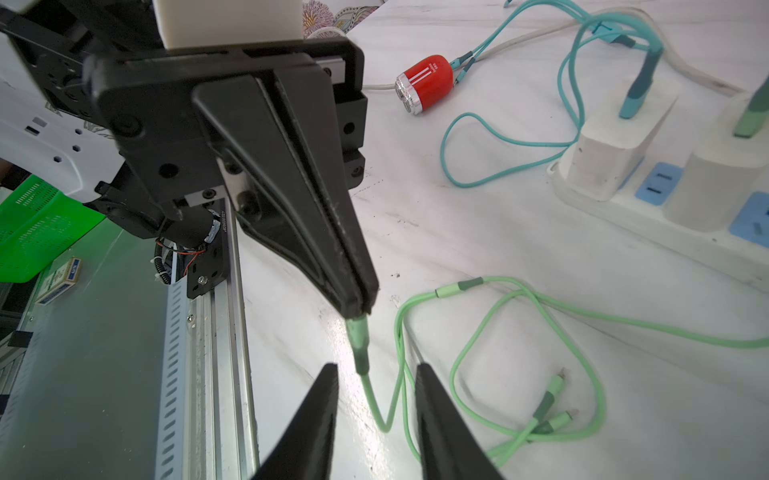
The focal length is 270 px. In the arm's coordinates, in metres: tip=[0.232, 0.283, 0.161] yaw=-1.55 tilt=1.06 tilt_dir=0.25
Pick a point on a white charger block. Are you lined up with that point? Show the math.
White charger block: pixel (612, 144)
Going straight down, the gripper lands at: (448, 398)
Gap right in the picture ≈ 0.131 m
Gap up in the picture ≈ 0.120 m
Picture right, in the arm's axes = (cos(yaw), sin(yaw)) = (cos(-1.55), sin(-1.55)) = (0.021, -1.000)
Picture up, in the arm's axes = (-sin(yaw), cos(yaw)) = (1.000, 0.021)
Move = gap right · picture right + gap up · picture up = 0.131 · (0.021, -1.000) + 0.120 · (1.000, 0.021) = (0.123, -0.128) m
Goal = tip + move = (0.232, 0.283) + (0.123, -0.128) = (0.355, 0.155) m
Distance to move = √(0.123² + (-0.128)²) = 0.178 m
Lined up (within 0.02 m)? 0.178 ≥ 0.02, so no
